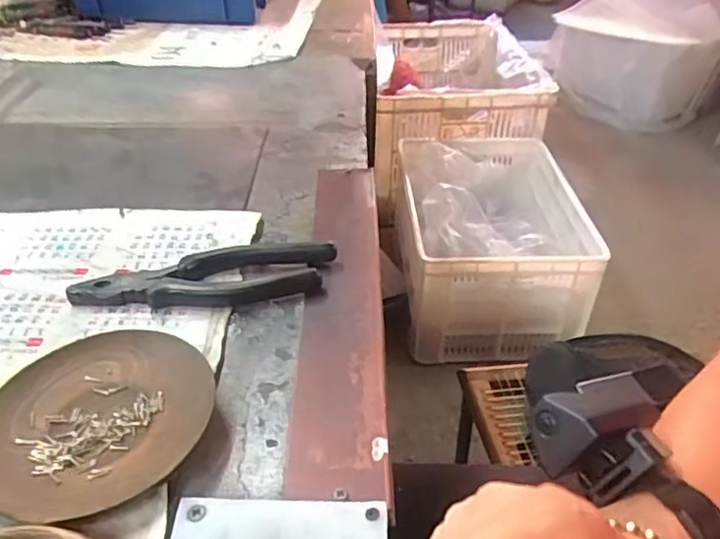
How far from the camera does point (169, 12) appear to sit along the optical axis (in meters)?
1.005

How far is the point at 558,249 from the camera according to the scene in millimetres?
1237

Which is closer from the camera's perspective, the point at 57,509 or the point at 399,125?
the point at 57,509

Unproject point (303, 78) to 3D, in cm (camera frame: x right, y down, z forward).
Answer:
(-6.6, -22.2, 72.5)

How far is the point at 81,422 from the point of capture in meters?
0.324

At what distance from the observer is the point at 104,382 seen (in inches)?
13.56

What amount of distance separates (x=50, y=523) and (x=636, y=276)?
162.9cm

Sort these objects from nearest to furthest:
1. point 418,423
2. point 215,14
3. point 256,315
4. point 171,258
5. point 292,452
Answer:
point 292,452
point 256,315
point 171,258
point 215,14
point 418,423

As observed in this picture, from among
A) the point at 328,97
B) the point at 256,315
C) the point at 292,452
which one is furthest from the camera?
the point at 328,97

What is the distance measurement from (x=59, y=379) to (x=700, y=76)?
8.164ft

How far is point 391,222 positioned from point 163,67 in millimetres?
890

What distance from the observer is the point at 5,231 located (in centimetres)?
47.8

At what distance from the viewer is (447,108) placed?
1.505 metres

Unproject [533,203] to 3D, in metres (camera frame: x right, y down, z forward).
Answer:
(0.427, -0.163, 1.537)

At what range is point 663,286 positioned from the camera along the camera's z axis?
1.592 meters

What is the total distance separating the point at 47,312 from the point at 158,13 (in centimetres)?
75.3

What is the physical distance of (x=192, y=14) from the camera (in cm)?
99.9

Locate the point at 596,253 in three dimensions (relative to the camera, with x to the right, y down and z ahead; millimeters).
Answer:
(426, -29, 1126)

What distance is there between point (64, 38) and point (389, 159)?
84.0cm

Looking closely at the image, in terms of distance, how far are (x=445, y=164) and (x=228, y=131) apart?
76.0 centimetres

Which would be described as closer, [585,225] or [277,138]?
[277,138]

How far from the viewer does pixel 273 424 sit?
32.9 centimetres

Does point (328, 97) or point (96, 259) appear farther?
point (328, 97)
